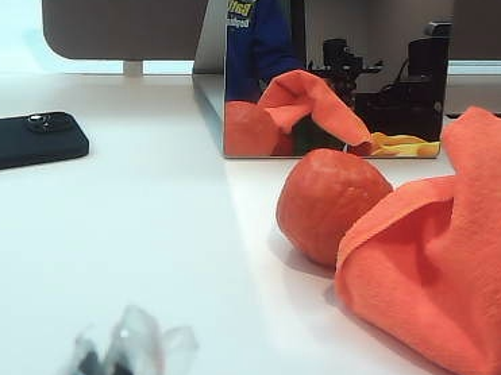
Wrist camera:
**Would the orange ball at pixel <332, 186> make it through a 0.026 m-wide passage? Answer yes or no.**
no

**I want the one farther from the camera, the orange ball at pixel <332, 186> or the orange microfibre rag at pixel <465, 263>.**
the orange ball

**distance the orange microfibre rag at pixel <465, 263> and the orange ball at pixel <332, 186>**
0.082 m

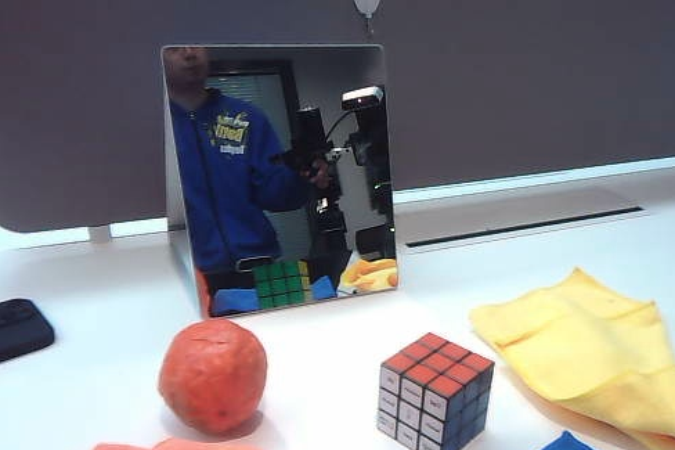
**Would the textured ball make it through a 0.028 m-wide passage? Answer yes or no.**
no

